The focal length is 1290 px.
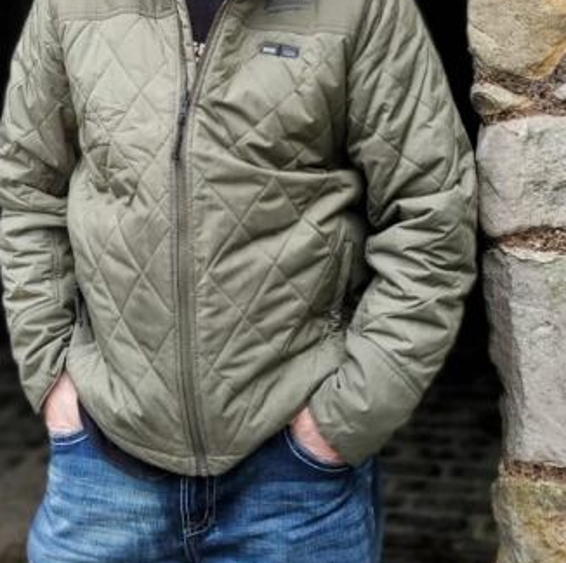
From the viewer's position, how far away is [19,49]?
6.50 ft

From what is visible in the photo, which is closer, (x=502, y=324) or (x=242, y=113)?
(x=242, y=113)

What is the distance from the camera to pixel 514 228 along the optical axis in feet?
6.67

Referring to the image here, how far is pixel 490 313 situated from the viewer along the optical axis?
219 centimetres

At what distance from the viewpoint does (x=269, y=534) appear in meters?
1.87

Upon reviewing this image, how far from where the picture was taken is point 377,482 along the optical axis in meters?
2.04

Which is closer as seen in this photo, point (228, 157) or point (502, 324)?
point (228, 157)

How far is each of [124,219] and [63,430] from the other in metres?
0.34

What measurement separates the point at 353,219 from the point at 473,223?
0.57ft

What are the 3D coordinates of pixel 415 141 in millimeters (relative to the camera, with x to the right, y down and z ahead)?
(187, -198, 1825)

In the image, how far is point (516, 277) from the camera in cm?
204

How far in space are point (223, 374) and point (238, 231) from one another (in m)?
0.20

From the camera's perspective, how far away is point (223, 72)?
5.88 feet

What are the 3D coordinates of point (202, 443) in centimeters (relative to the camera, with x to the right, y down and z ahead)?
(-11, 23, 182)

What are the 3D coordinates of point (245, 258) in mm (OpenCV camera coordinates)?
(-52, -33, 1785)

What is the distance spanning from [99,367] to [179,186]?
1.02 ft

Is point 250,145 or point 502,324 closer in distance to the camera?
point 250,145

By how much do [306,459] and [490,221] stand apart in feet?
1.63

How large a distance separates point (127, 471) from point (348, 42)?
2.27ft

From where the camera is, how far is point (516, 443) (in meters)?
2.11

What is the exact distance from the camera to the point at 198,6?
6.08ft
